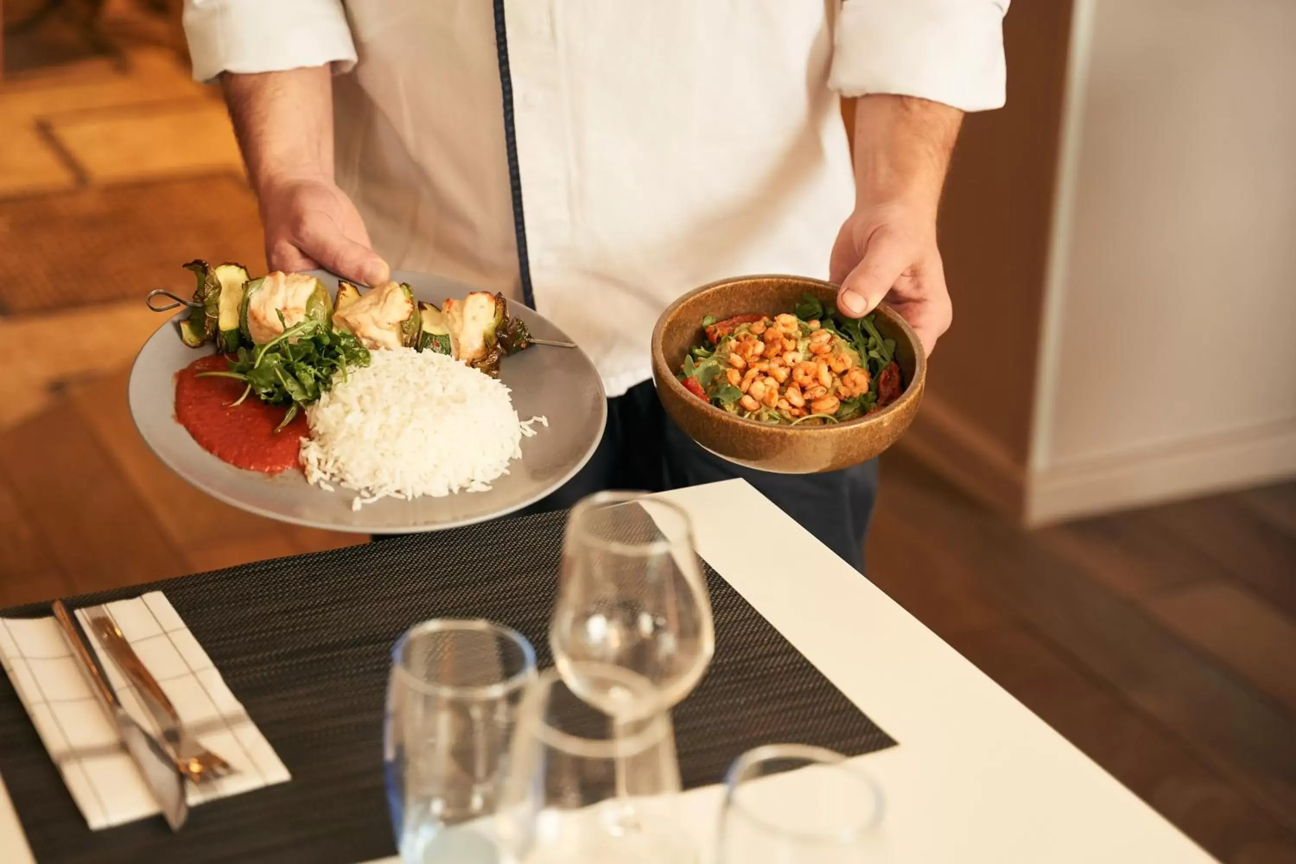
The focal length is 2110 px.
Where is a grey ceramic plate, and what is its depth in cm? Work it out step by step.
Pixel: (320, 509)
Edges: (149, 443), (604, 420)
Size in pixels = √((604 - 149)² + (443 - 420)²) = 456 px
Real size ≈ 28.5 cm
Distance = focal length × real size / size in pixels = 2110 × 28.5 / 456 = 131.9 cm
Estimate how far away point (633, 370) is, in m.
1.623
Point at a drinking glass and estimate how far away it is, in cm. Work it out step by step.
Pixel: (630, 604)
Edges: (625, 492), (638, 715)
Size in pixels = √((638 - 625)² + (715 - 492)²) = 223 px
Real size ≈ 10.5 cm
Distance = focal length × real size / size in pixels = 2110 × 10.5 / 223 = 99.3 cm
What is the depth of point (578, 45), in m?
1.514
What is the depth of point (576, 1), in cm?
149.9
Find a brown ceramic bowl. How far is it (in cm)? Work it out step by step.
Pixel: (769, 436)
Edges: (652, 338), (906, 427)
Size in pixels = √((906 - 652)² + (427 - 338)²) = 269 px
Real size ≈ 17.0 cm
Distance = focal length × real size / size in pixels = 2110 × 17.0 / 269 = 133.3 cm
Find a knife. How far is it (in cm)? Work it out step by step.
Pixel: (128, 729)
Edges: (53, 602), (183, 823)
Size in pixels = √((183 - 53)² + (823 - 602)²) = 256 px
Real size ≈ 13.2 cm
Distance = focal length × real size / size in pixels = 2110 × 13.2 / 256 = 108.8 cm
